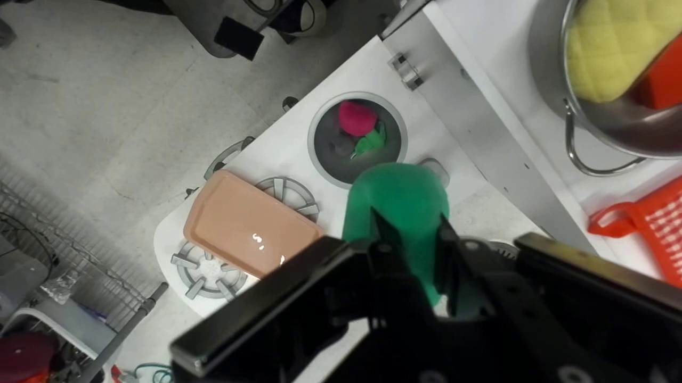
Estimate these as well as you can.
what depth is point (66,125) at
113.8 centimetres
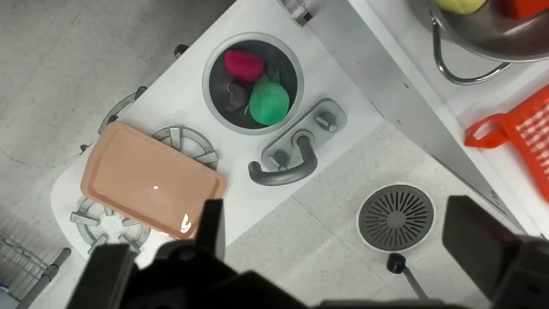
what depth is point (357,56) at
41.4 centimetres
